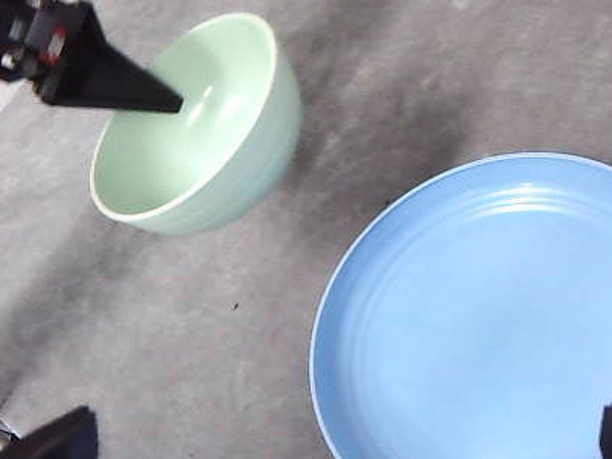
The image puts the spot at pixel 6,20 at a depth of 372 millimeters.
Looking through the camera, the spot at pixel 180,308 is about 481 millimeters away.
Of the spot at pixel 602,166 and the spot at pixel 349,41, the one sitting further away is the spot at pixel 349,41.
From the lens, the spot at pixel 437,279 is about 376 millimeters away.
The distance from the spot at pixel 602,166 to the spot at pixel 437,279 is 103 millimeters.
The straight-line distance between the spot at pixel 349,41 and the spot at pixel 70,336 is 309 millimeters.
The camera is separated from the spot at pixel 300,173 by 490 millimeters.
